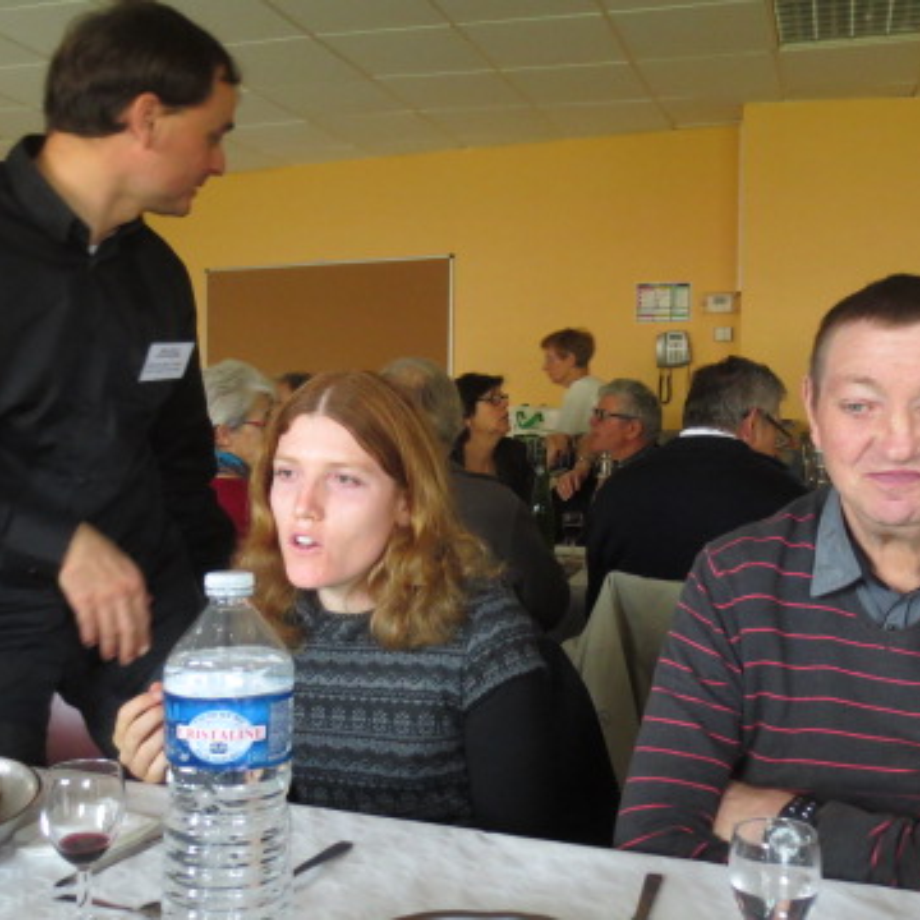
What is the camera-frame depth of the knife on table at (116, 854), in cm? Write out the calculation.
Edge pixels: (53, 886), (162, 830)
Physical size parallel to the image plane: about 13.1 cm
Size in pixels = sqrt((162 - 53)^2 + (886 - 830)^2) = 123 px
Focal length: about 1050 px
Distance = focal length * physical size / size in pixels = 1050 * 13.1 / 123 = 111.8 cm
